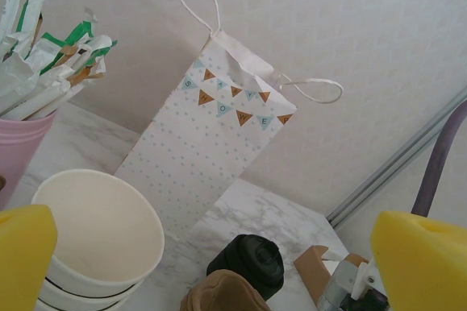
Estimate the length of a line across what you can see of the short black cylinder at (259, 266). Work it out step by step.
Physical size ≈ 9.1 cm
Opposite edges: (221, 250), (283, 277)
Size in the image = √((283 − 221)² + (277 − 250)²) = 68 px
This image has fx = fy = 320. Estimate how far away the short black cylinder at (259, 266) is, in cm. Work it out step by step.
Depth = focal length × physical size ÷ size in the image = 320 × 9.1 ÷ 68 = 42.8 cm
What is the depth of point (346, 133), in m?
0.801
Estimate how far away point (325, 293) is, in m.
0.180
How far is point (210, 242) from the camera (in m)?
0.512
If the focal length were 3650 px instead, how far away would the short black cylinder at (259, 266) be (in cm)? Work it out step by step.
Depth = focal length × physical size ÷ size in the image = 3650 × 9.1 ÷ 68 = 488.5 cm
